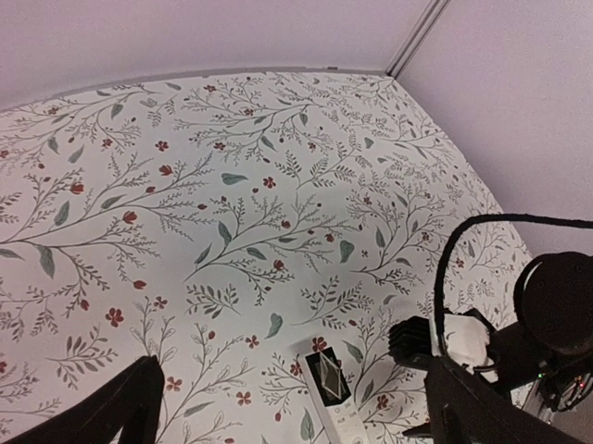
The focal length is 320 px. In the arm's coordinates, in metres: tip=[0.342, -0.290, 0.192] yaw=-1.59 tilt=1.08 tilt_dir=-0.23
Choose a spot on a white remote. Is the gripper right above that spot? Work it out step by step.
White remote: at (336, 409)
Spot straight below the gripper: (215, 394)
Offset right in the image ≈ 0.103 m
Offset up in the image ≈ -0.010 m
Image right, in the arm's axes = (cos(yaw), sin(yaw)) = (cos(-1.59), sin(-1.59)) = (-0.019, -1.000)
Image up, in the arm's axes = (-sin(yaw), cos(yaw)) = (1.000, -0.019)
Move = offset right × image right + offset up × image up = 0.103 × (-0.019, -1.000) + (-0.010) × (1.000, -0.019) = (-0.012, -0.103) m
New position = tip + move = (0.342, -0.290) + (-0.012, -0.103) = (0.330, -0.393) m
Distance to move = √((-0.012)² + (-0.103)²) = 0.104 m
Lined up (within 0.02 m)? 0.104 ≥ 0.02, so no
